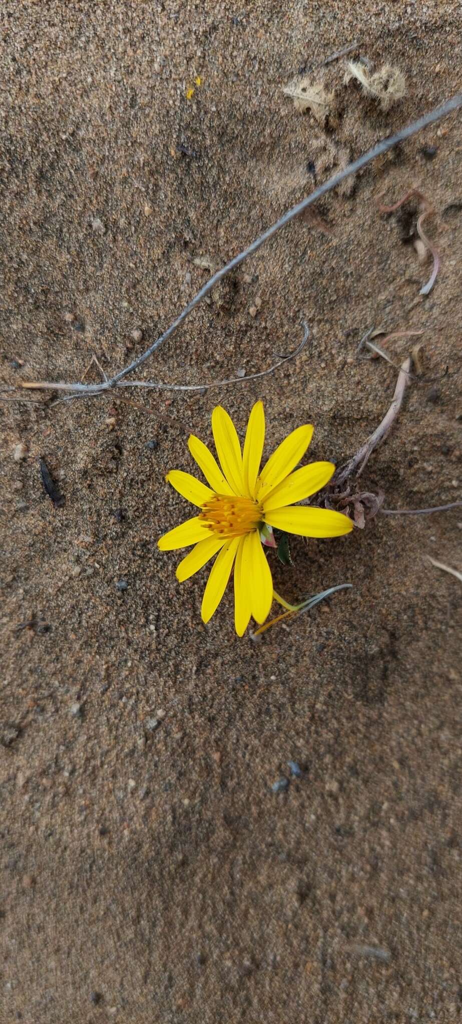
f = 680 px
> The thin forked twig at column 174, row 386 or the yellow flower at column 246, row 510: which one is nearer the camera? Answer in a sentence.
In this photo, of the thin forked twig at column 174, row 386 and the yellow flower at column 246, row 510, the one closer to the camera is the yellow flower.
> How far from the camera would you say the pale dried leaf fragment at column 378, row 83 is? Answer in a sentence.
Along the camera's viewing axis, the pale dried leaf fragment at column 378, row 83 is 14.2 cm out.
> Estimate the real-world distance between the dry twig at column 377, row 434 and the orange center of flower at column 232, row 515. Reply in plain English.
Straight-line distance, the dry twig at column 377, row 434 to the orange center of flower at column 232, row 515: 4.0 cm.
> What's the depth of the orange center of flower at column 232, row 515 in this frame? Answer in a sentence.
The estimated depth of the orange center of flower at column 232, row 515 from the camera is 13.1 cm.
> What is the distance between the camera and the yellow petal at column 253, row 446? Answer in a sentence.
From the lens, the yellow petal at column 253, row 446 is about 13.6 cm away.
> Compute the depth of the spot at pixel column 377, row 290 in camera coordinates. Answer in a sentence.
From the lens, the spot at pixel column 377, row 290 is about 15.0 cm away.
